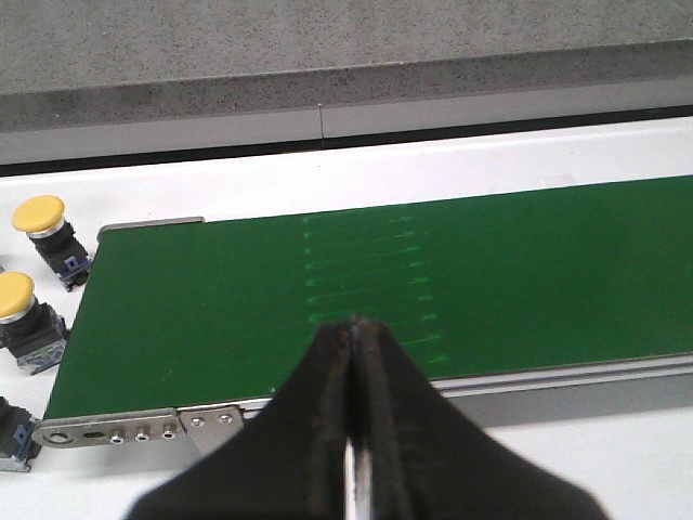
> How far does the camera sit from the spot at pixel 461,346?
31.8 centimeters
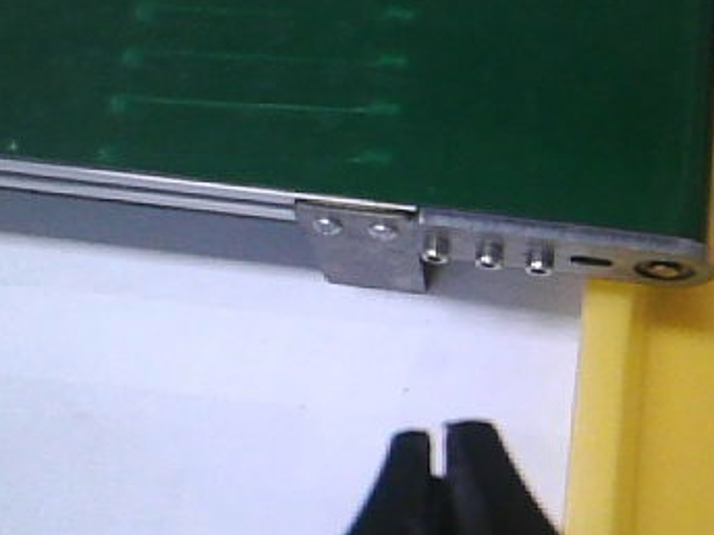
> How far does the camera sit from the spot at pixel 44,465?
33.3 centimeters
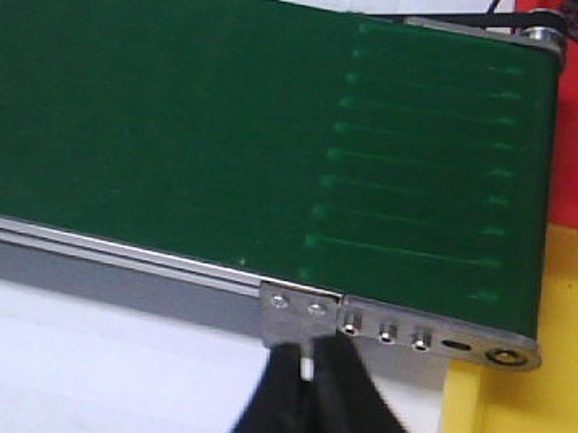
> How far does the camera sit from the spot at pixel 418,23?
38.8 centimeters
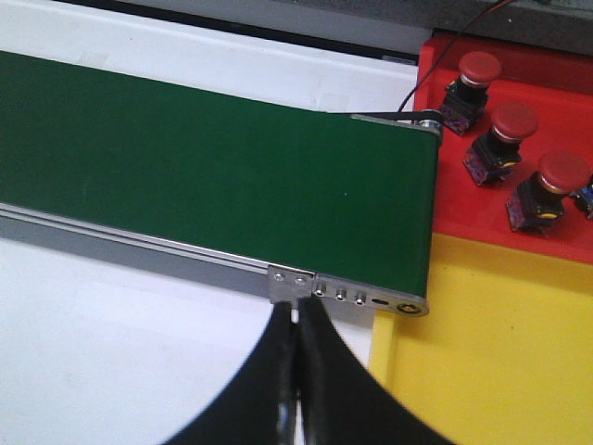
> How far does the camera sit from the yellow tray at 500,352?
35.7 centimeters
